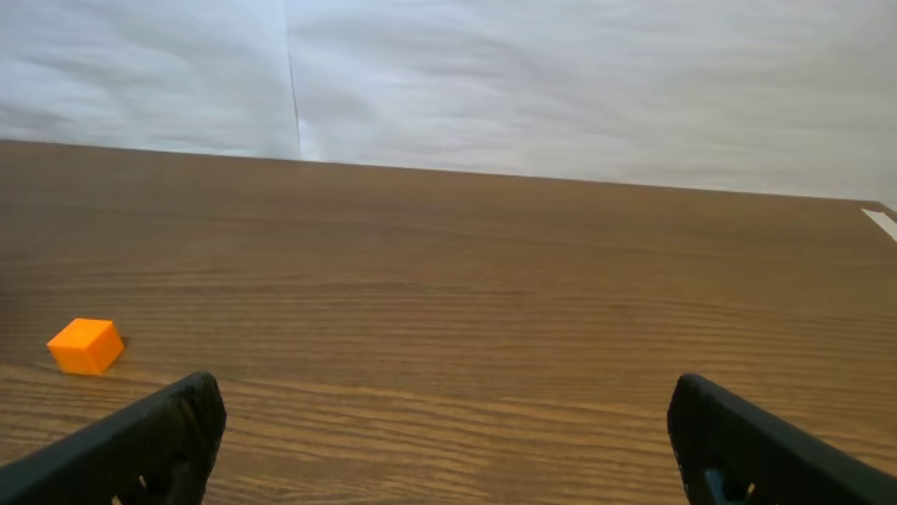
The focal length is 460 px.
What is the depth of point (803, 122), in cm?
58.0
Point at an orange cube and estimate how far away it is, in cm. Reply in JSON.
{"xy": [86, 345], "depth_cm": 29.9}
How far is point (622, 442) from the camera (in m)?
0.29
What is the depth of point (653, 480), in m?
0.27
